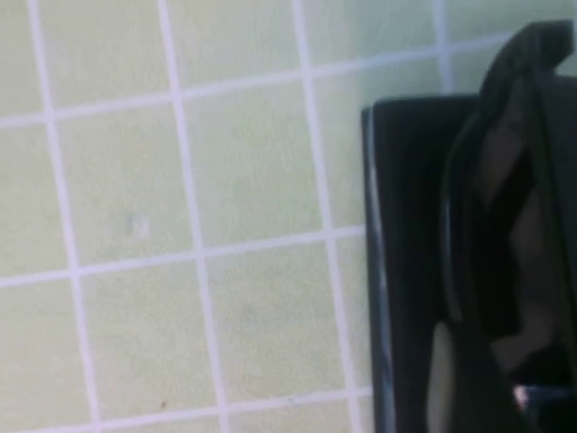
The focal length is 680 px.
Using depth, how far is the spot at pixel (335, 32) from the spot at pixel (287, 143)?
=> 35 millimeters
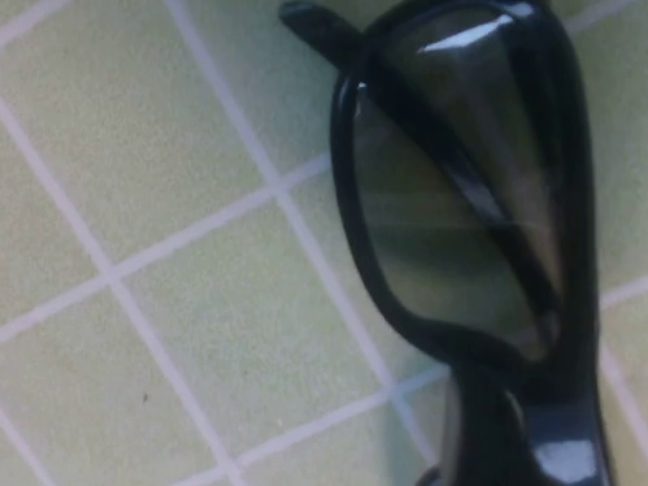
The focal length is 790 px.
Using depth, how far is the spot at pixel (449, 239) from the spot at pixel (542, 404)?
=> 37 millimeters
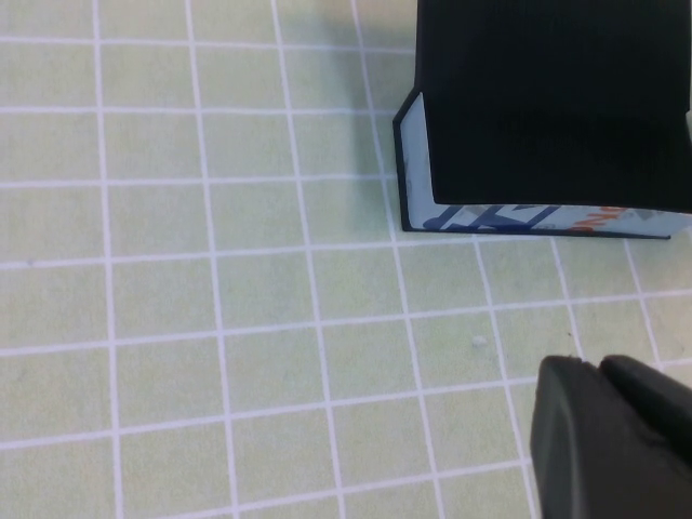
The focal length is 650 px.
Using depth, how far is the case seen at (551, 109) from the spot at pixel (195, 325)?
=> 219 millimeters
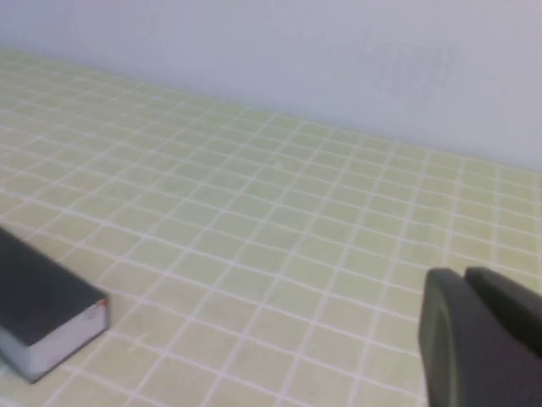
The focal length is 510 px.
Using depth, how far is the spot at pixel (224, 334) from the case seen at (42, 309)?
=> 137 millimeters
